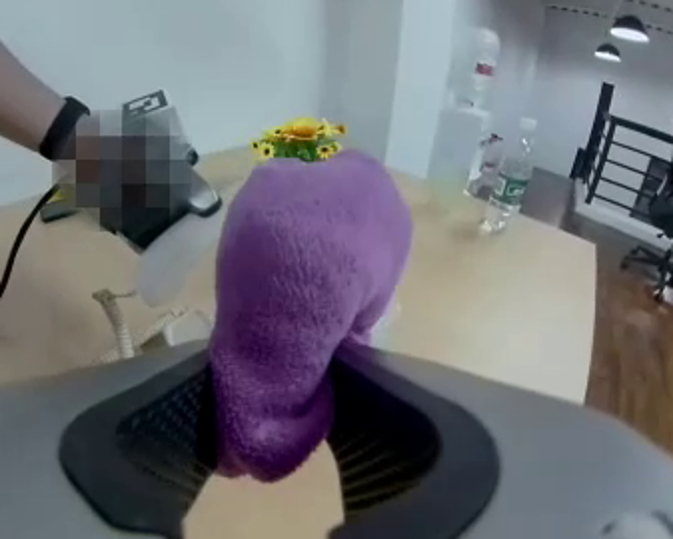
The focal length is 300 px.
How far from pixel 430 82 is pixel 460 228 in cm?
102.3

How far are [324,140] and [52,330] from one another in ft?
1.820

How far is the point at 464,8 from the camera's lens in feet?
6.345

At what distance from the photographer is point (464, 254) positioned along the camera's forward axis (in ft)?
1.787

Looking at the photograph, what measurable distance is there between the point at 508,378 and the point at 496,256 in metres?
0.267

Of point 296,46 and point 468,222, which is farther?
point 296,46

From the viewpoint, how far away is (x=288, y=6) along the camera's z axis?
0.780 metres

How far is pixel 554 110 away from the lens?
3993 mm

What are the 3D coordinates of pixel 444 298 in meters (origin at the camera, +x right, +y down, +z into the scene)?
(0.157, 0.045, 0.449)

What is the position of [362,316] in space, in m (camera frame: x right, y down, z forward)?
(0.010, 0.017, 0.113)

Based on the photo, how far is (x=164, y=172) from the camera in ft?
0.766

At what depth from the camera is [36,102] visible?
0.594ft

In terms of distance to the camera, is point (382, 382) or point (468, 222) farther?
point (468, 222)

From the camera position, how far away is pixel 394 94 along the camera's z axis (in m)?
1.066

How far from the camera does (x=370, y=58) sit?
1.037 meters

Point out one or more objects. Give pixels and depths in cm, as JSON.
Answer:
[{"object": "cloth", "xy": [294, 292], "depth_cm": 9.1}]

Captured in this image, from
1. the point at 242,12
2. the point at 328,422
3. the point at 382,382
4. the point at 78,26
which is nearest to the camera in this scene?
the point at 382,382

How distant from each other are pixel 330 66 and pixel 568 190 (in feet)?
13.029
